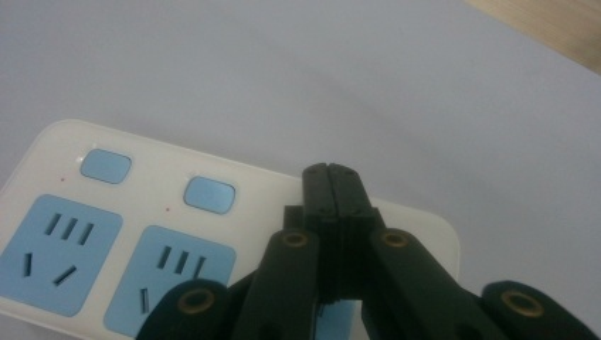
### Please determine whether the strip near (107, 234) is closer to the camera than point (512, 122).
yep

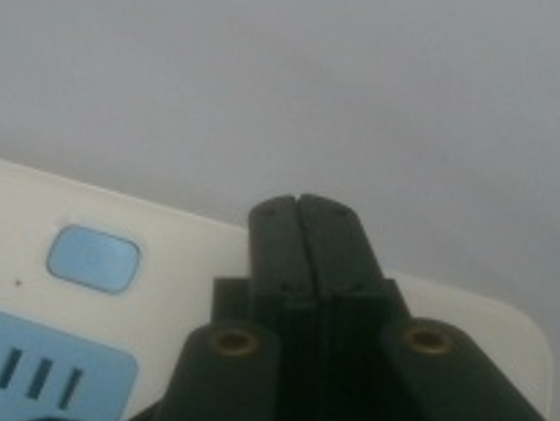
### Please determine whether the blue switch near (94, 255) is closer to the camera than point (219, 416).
nope

